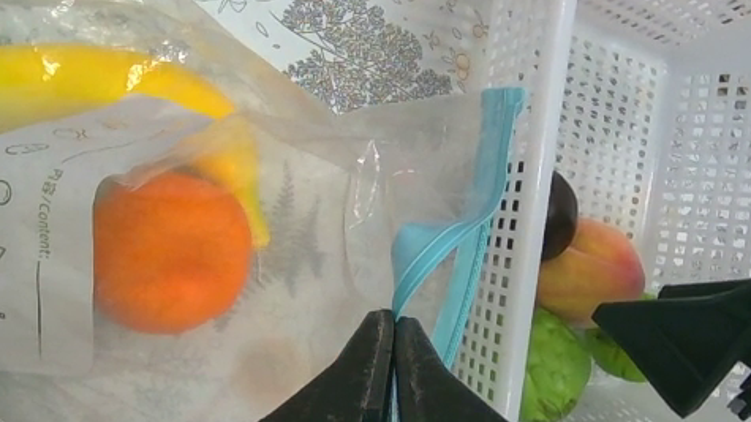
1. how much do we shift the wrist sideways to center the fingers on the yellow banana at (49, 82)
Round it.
Looks like 0.14 m to the left.
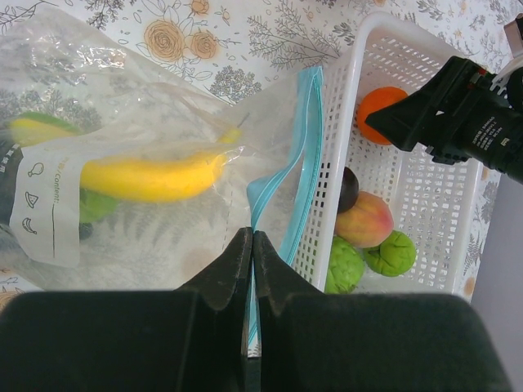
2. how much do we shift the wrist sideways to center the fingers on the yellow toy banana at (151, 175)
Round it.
Looks like 0.08 m to the left.
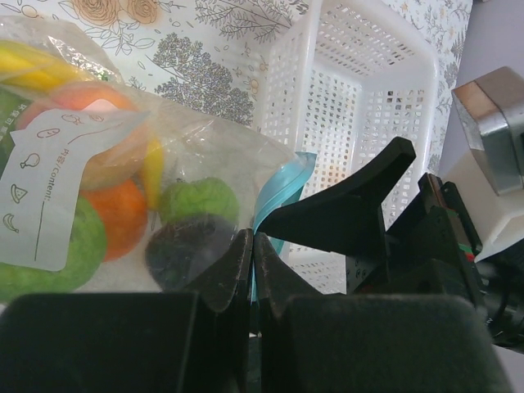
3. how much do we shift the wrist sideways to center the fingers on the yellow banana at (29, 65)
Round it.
Looks like 0.16 m to the left.
